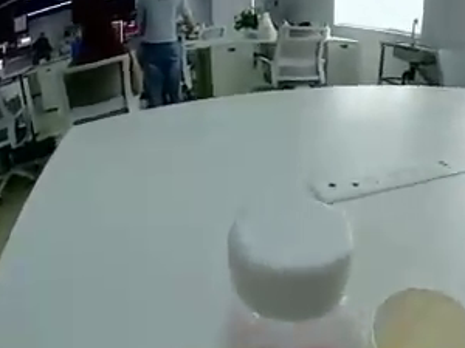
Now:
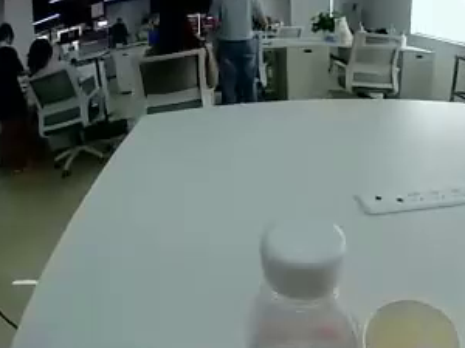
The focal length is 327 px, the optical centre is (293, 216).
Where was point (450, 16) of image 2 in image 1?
[373, 4]
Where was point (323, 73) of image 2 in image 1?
[247, 70]
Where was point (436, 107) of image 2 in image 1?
[371, 91]
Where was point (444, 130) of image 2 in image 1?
[384, 113]
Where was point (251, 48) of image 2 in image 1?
[176, 51]
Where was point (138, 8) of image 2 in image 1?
[60, 22]
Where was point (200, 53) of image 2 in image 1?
[124, 59]
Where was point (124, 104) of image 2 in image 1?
[50, 121]
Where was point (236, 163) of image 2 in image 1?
[174, 164]
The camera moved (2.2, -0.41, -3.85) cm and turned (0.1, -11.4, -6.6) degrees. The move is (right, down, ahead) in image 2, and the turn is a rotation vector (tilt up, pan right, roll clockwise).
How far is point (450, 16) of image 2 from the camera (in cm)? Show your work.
Same point in image 1: (373, 4)
Lens distortion: too large to triangulate
Depth ≈ 307.4 cm
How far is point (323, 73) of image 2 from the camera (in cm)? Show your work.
Same point in image 1: (247, 70)
Lens distortion: too large to triangulate
Depth ≈ 293.6 cm
